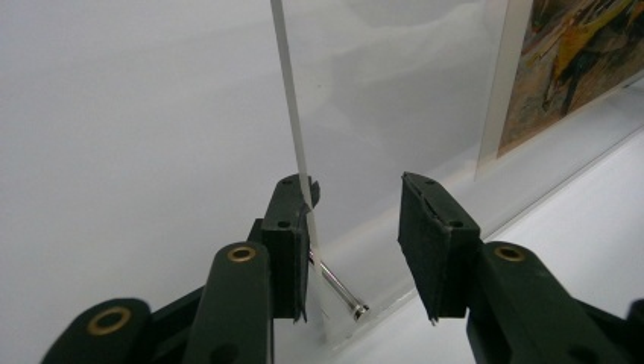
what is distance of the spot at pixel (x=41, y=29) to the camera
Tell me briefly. From where the picture was taken, the spot at pixel (x=41, y=29) is about 10.4 inches away.
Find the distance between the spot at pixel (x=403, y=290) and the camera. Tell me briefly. In this image, the depth of the spot at pixel (x=403, y=290) is roughly 6.4 inches.
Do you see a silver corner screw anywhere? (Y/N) Y.
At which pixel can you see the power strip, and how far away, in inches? There isn't a power strip in this view.
